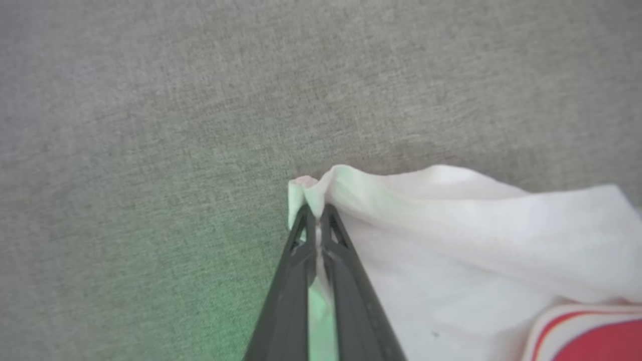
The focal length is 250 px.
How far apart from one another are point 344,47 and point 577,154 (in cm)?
12.9

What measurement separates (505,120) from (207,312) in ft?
0.565

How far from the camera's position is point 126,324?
0.372 feet

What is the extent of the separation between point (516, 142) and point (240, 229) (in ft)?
0.465

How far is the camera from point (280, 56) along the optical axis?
112 millimetres

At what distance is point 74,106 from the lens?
0.108 metres

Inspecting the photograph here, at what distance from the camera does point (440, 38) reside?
0.116 metres

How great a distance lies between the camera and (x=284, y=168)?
11.5 cm

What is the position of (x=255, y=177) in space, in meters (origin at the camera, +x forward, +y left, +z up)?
(0.114, 0.030, -0.002)

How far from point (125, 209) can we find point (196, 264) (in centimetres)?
4.1

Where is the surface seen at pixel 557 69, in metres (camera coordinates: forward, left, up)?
(0.117, -0.119, 0.052)

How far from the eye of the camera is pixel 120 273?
112 mm

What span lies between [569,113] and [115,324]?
0.815ft

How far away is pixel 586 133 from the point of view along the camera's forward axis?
0.120 meters

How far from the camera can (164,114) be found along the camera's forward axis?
111mm

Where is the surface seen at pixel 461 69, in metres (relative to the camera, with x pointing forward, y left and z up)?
(0.117, -0.068, 0.050)

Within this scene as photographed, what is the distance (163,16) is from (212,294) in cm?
12.9

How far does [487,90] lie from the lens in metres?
0.119
